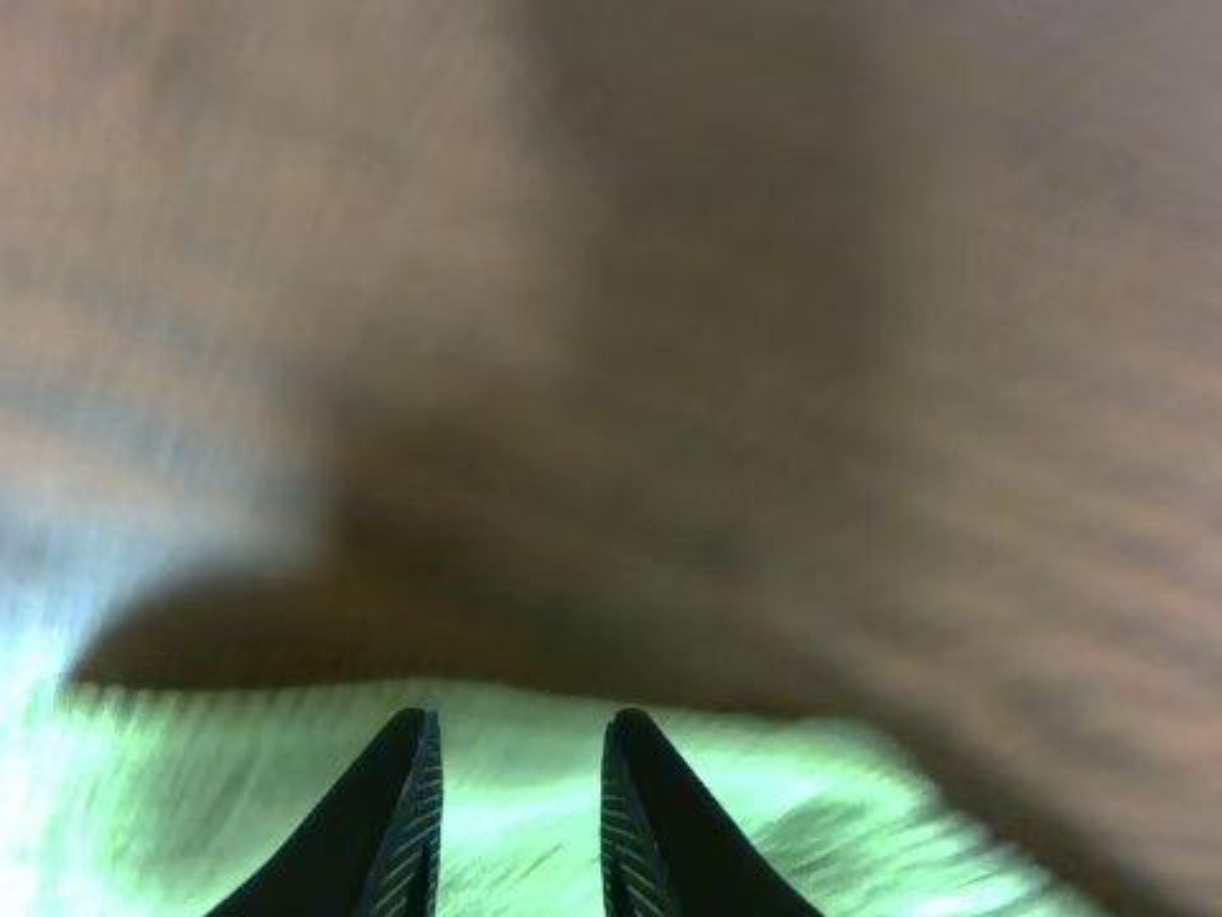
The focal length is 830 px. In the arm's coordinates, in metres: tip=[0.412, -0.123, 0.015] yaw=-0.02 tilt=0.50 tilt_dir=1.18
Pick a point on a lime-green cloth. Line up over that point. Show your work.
Lime-green cloth: at (128, 793)
Spot straight below the gripper: (474, 692)
Offset right in the picture ≈ -0.048 m
Offset up in the picture ≈ -0.013 m
Picture right, in the arm's axes = (cos(yaw), sin(yaw)) = (cos(-0.02), sin(-0.02)) = (1.000, -0.020)
Picture up, in the arm's axes = (-sin(yaw), cos(yaw)) = (0.020, 1.000)
Move = offset right × picture right + offset up × picture up = -0.048 × (1.000, -0.020) + (-0.013) × (0.020, 1.000) = (-0.048, -0.012) m
Target = tip + move = (0.412, -0.123) + (-0.048, -0.012) = (0.364, -0.135) m
Length of the move = √((-0.048)² + (-0.012)²) = 0.049 m
Lined up before the move (within 0.02 m)? 0.049 ≥ 0.02, so no
